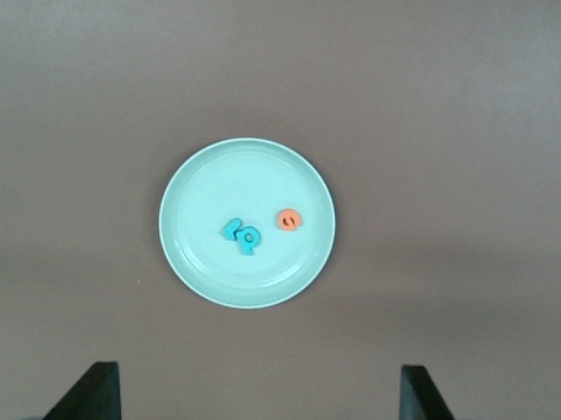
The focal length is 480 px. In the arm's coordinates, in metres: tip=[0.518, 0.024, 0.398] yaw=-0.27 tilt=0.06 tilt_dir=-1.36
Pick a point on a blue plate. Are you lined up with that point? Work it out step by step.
Blue plate: pixel (247, 180)
Where the gripper would land: (273, 195)
Gap right in the picture ≈ -0.029 m
Gap up in the picture ≈ 0.018 m
Picture right, in the arm's axes = (cos(yaw), sin(yaw)) = (cos(-0.27), sin(-0.27)) = (0.964, -0.267)
Picture up, in the arm's axes = (-sin(yaw), cos(yaw)) = (0.267, 0.964)
Move = gap right × picture right + gap up × picture up = -0.029 × (0.964, -0.267) + 0.018 × (0.267, 0.964) = (-0.023, 0.025) m
New position = tip + move = (0.518, 0.024) + (-0.023, 0.025) = (0.495, 0.049) m
Distance to move = √((-0.023)² + 0.025²) = 0.034 m
Lined up (within 0.02 m)? 0.034 ≥ 0.02, so no
